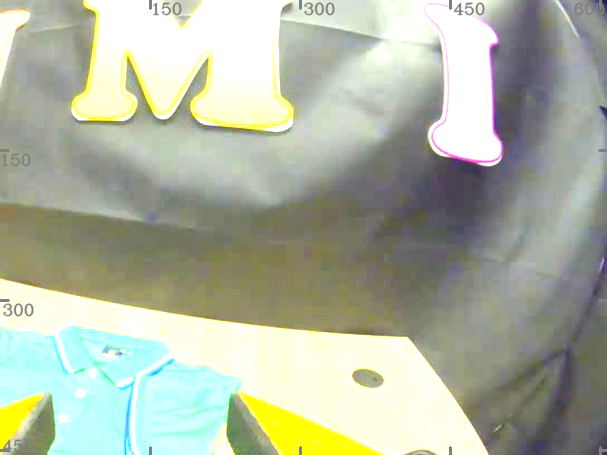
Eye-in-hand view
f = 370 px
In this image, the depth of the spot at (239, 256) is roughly 543 mm.
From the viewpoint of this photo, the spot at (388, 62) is 514 mm away.
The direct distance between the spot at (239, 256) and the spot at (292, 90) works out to 297 mm.
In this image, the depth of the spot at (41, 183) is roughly 454 mm.
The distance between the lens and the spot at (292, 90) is 505 mm.
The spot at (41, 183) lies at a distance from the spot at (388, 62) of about 610 mm.
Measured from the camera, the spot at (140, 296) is 541 mm away.
